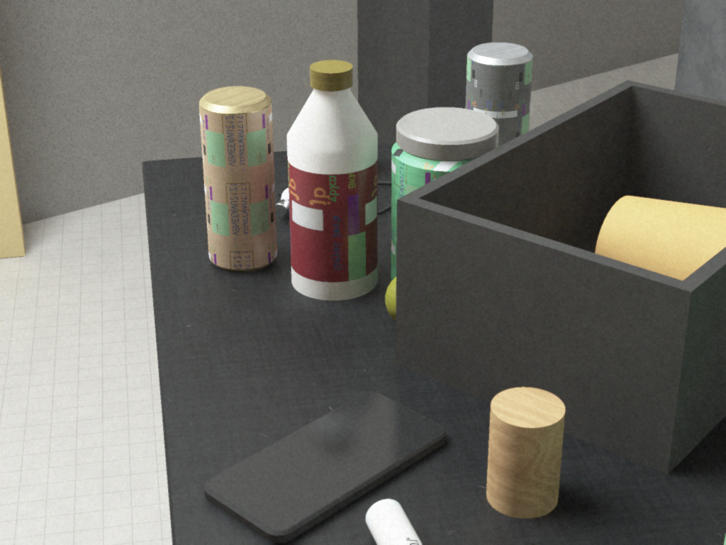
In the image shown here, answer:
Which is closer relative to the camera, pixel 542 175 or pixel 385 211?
pixel 542 175

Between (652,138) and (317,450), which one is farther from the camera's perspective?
(652,138)

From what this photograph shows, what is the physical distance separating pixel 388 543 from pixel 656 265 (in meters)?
0.304

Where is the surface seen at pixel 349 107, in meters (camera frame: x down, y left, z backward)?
(-0.115, 0.009, -0.881)

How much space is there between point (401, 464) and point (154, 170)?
0.510m

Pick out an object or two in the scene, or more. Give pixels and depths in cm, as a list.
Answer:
- can (239, 178): 92.8 cm
- cylinder (525, 452): 67.9 cm

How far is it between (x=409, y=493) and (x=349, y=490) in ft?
0.119

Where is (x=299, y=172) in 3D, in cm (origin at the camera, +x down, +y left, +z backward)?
(-7.0, 4.5, -89.1)

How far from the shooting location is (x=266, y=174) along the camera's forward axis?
93.9 centimetres

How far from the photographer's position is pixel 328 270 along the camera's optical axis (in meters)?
0.916

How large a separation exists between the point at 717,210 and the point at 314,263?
11.18 inches

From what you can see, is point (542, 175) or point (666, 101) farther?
point (666, 101)

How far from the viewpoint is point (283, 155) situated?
3.885ft

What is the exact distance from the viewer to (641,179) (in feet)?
3.326

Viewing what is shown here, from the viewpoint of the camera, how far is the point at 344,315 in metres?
0.907

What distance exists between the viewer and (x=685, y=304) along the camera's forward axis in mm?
686

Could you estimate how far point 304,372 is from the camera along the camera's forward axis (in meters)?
0.837

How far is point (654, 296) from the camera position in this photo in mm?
696
